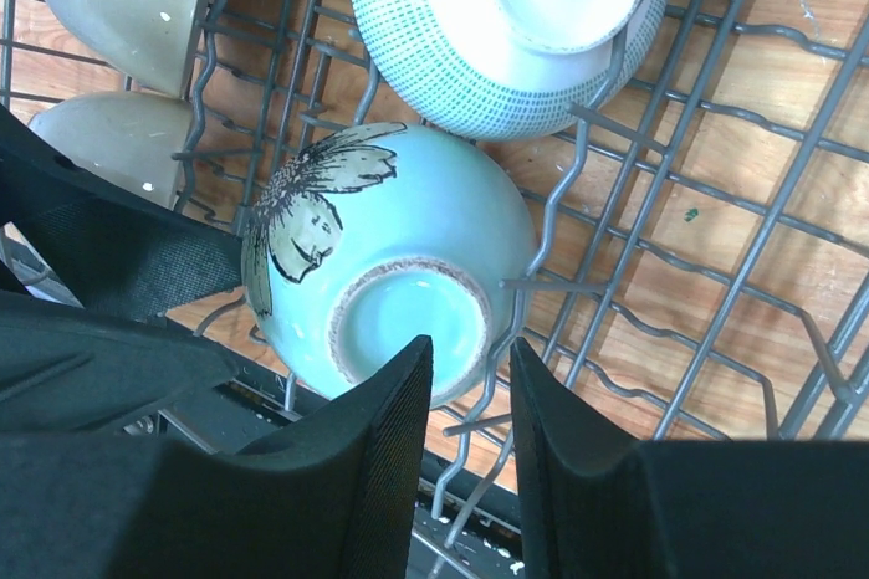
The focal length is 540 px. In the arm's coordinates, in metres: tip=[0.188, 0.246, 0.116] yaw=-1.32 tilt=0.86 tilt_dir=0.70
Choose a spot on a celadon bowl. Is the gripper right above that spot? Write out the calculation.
Celadon bowl: at (392, 234)
Going straight down, the gripper lands at: (576, 300)
Error right in the picture ≈ -0.032 m
Error up in the picture ≈ 0.031 m
Picture right, in the arm's axes = (cos(yaw), sin(yaw)) = (cos(-1.32), sin(-1.32)) = (0.248, -0.969)
Picture up, in the arm's axes = (-sin(yaw), cos(yaw)) = (0.969, 0.248)
Move = error right × picture right + error up × picture up = -0.032 × (0.248, -0.969) + 0.031 × (0.969, 0.248) = (0.022, 0.039) m
New position = tip + move = (0.188, 0.246) + (0.022, 0.039) = (0.210, 0.285) m
Distance to move = √(0.022² + 0.039²) = 0.045 m
Lined up (within 0.02 m)? 0.045 ≥ 0.02, so no
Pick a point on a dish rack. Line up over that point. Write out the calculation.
Dish rack: at (289, 44)
Going straight down, the gripper lands at: (576, 300)
Error right in the picture ≈ -0.166 m
Error up in the picture ≈ 0.130 m
Picture right, in the arm's axes = (cos(yaw), sin(yaw)) = (cos(-1.32), sin(-1.32)) = (0.248, -0.969)
Picture up, in the arm's axes = (-sin(yaw), cos(yaw)) = (0.969, 0.248)
Move = error right × picture right + error up × picture up = -0.166 × (0.248, -0.969) + 0.130 × (0.969, 0.248) = (0.085, 0.193) m
New position = tip + move = (0.188, 0.246) + (0.085, 0.193) = (0.273, 0.439) m
Distance to move = √(0.085² + 0.193²) = 0.211 m
Lined up before the move (within 0.02 m)? 0.211 ≥ 0.02, so no
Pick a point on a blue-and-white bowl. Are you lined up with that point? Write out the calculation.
Blue-and-white bowl: at (490, 50)
Going straight down, the gripper lands at: (576, 300)
Error right in the picture ≈ -0.002 m
Error up in the picture ≈ 0.084 m
Picture right, in the arm's axes = (cos(yaw), sin(yaw)) = (cos(-1.32), sin(-1.32)) = (0.248, -0.969)
Picture up, in the arm's axes = (-sin(yaw), cos(yaw)) = (0.969, 0.248)
Move = error right × picture right + error up × picture up = -0.002 × (0.248, -0.969) + 0.084 × (0.969, 0.248) = (0.081, 0.023) m
New position = tip + move = (0.188, 0.246) + (0.081, 0.023) = (0.269, 0.269) m
Distance to move = √(0.081² + 0.023²) = 0.084 m
Lined up (within 0.02 m)? 0.084 ≥ 0.02, so no
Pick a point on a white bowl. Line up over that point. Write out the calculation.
White bowl: at (132, 19)
Going straight down, the gripper lands at: (576, 300)
Error right in the picture ≈ -0.171 m
Error up in the picture ≈ 0.119 m
Picture right, in the arm's axes = (cos(yaw), sin(yaw)) = (cos(-1.32), sin(-1.32)) = (0.248, -0.969)
Picture up, in the arm's axes = (-sin(yaw), cos(yaw)) = (0.969, 0.248)
Move = error right × picture right + error up × picture up = -0.171 × (0.248, -0.969) + 0.119 × (0.969, 0.248) = (0.073, 0.195) m
New position = tip + move = (0.188, 0.246) + (0.073, 0.195) = (0.261, 0.441) m
Distance to move = √(0.073² + 0.195²) = 0.208 m
Lined up before the move (within 0.02 m)? 0.208 ≥ 0.02, so no
